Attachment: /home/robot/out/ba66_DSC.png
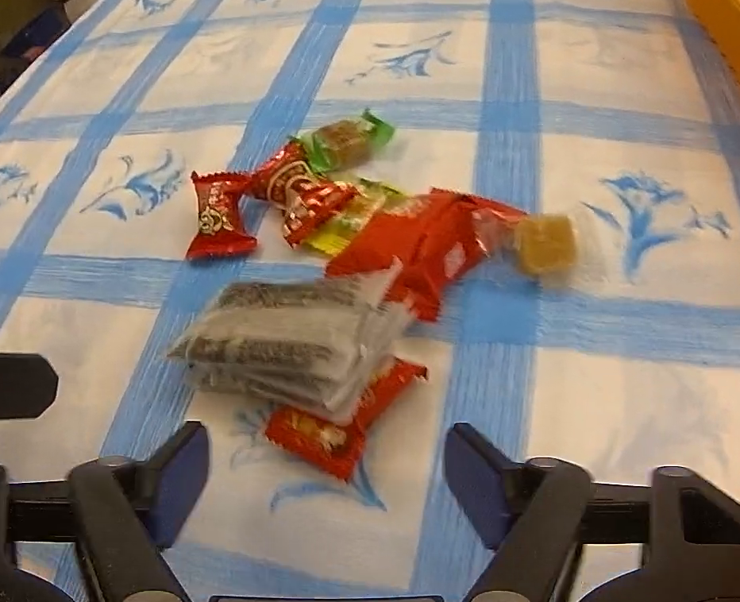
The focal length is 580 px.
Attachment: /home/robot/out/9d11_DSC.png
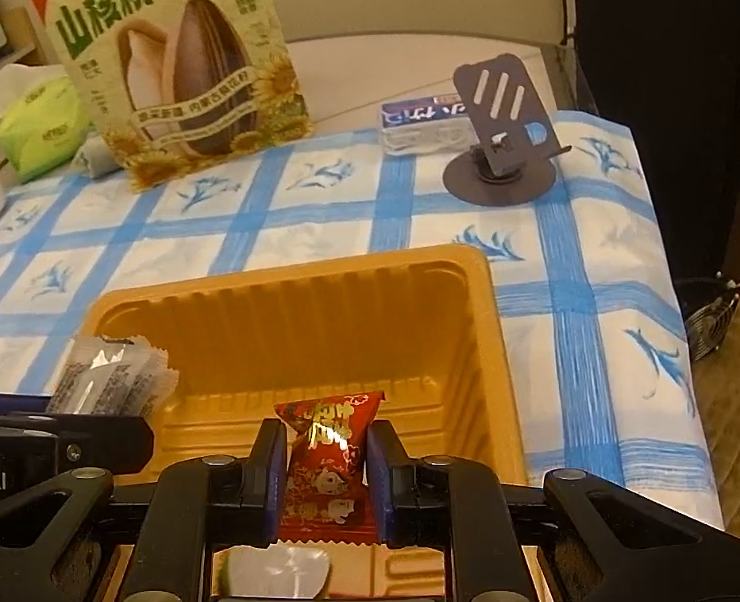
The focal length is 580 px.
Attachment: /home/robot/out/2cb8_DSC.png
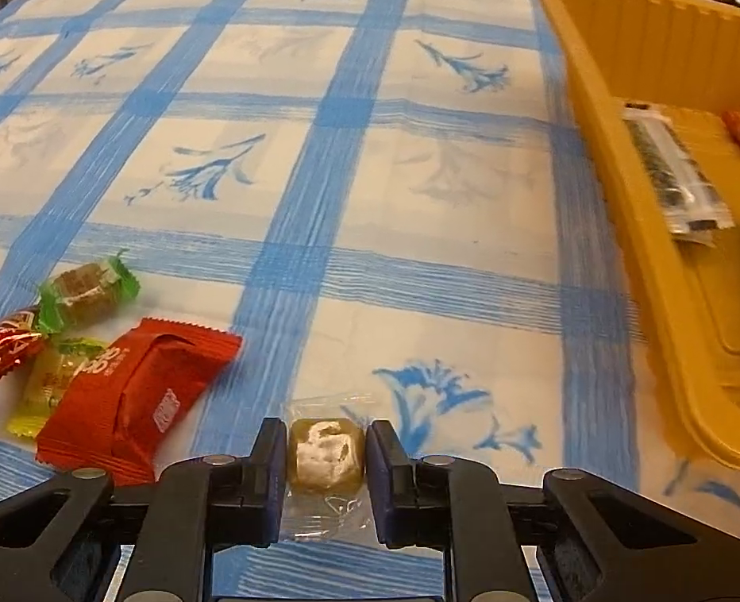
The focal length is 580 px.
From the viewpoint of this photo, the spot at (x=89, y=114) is 313 mm away.
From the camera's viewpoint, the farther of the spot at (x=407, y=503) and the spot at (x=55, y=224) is the spot at (x=55, y=224).
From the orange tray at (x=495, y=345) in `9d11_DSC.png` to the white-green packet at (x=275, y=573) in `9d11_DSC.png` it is 135 mm.
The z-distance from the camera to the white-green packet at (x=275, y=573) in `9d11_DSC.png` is 235 mm.
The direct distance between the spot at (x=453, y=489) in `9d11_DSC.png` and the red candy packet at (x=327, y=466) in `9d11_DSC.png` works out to 50 mm.
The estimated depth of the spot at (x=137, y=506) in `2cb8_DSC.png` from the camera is 82 mm.
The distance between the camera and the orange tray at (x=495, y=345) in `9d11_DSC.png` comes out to 247 mm.
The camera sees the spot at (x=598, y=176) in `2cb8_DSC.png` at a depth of 271 mm.
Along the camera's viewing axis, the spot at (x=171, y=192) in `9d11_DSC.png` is 537 mm out.
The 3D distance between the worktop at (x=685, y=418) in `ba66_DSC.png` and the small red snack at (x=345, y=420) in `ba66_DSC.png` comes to 114 mm.
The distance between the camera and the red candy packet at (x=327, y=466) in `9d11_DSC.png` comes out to 134 mm.
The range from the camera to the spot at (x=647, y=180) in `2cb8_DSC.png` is 173 mm.
